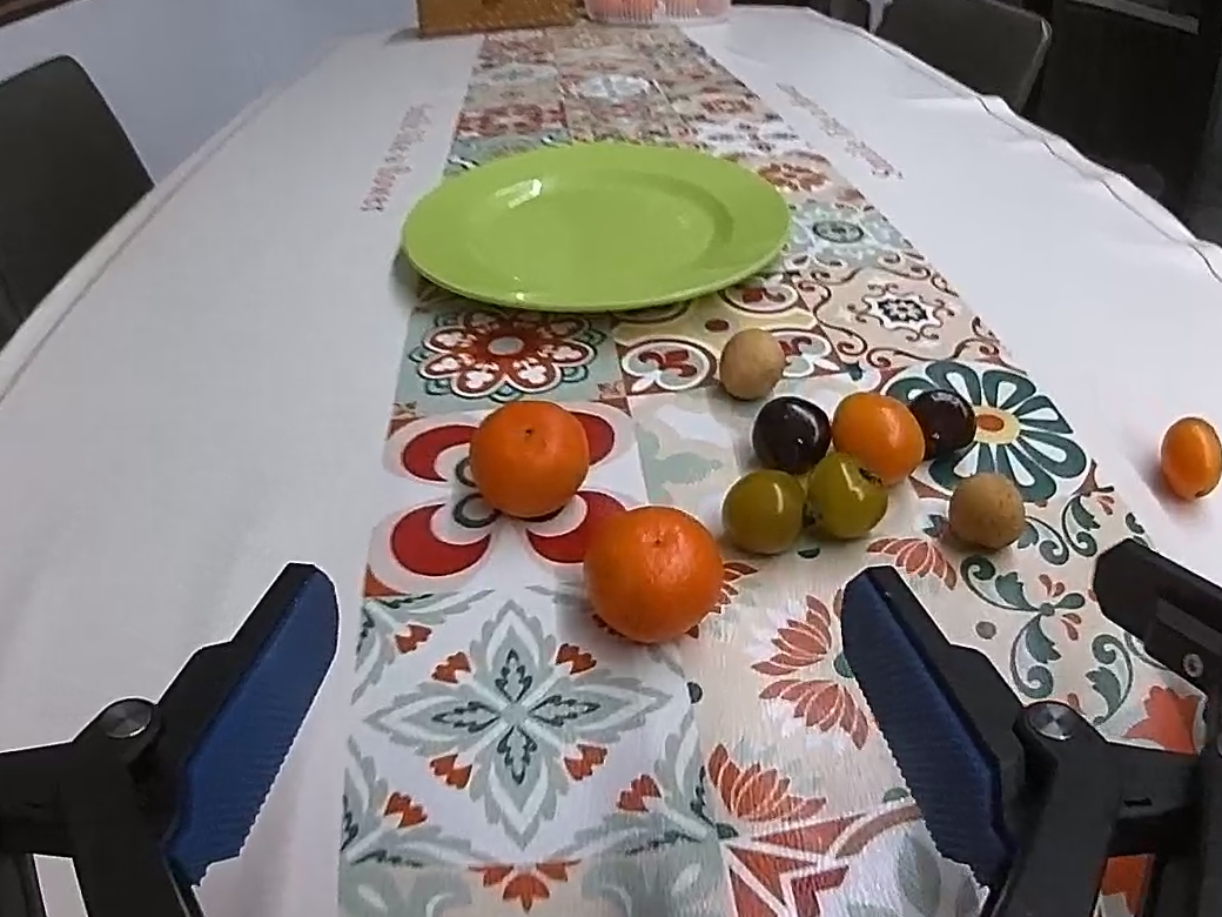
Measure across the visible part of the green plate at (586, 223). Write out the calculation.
Real size ≈ 21.6 cm
Edges: (404, 226), (787, 226)
Size in pixels = 787 − 404 = 383 px
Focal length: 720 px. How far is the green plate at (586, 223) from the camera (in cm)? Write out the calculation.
Distance from the camera = focal length × real size / size in pixels = 720 × 21.6 / 383 = 40.6 cm
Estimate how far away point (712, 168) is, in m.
0.454
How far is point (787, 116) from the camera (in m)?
0.613
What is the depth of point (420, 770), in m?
0.175
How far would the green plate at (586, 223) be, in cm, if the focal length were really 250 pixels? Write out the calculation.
Distance from the camera = focal length × real size / size in pixels = 250 × 21.6 / 383 = 14.1 cm
